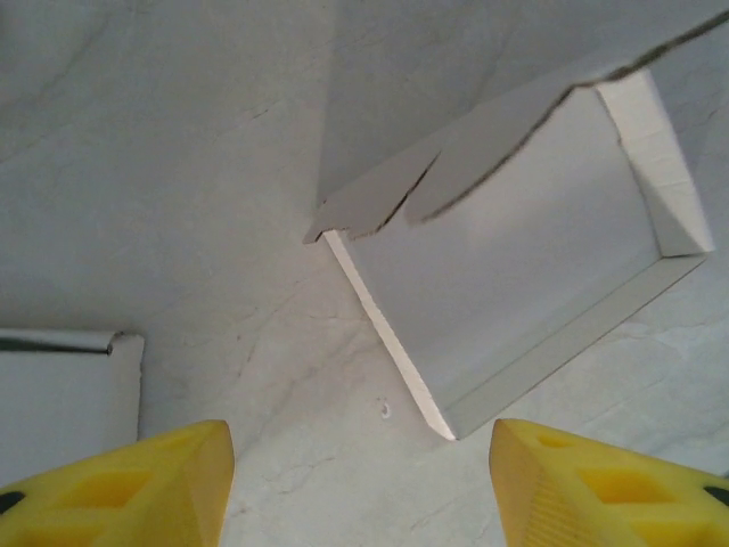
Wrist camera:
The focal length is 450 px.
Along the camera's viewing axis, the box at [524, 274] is 265 mm out.
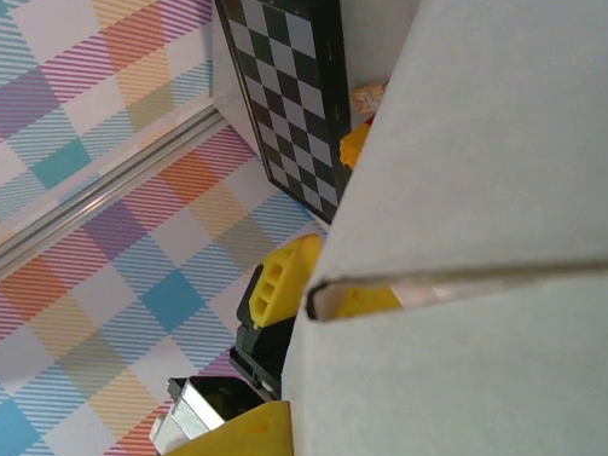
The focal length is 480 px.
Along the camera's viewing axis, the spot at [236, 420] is 80 mm out.
